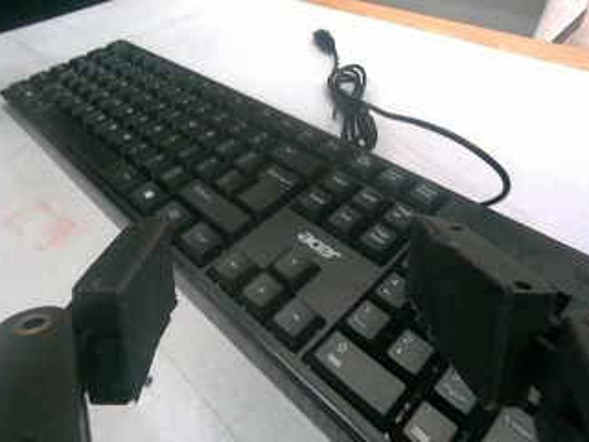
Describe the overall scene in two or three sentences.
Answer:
A black Acer keyboard lies diagonally across a whitish surface, with its cable bundled up behind it. Two dark gripper fingers reach in from the lower left and right, in front of the keyboard.
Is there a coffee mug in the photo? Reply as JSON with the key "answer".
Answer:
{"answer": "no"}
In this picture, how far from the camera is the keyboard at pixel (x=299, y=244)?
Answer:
194 millimeters
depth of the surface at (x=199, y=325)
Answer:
182 millimeters
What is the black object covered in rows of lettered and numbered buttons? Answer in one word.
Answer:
Keyboard
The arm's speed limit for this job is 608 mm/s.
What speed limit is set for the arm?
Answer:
The arm's speed limit is 608 mm/s.
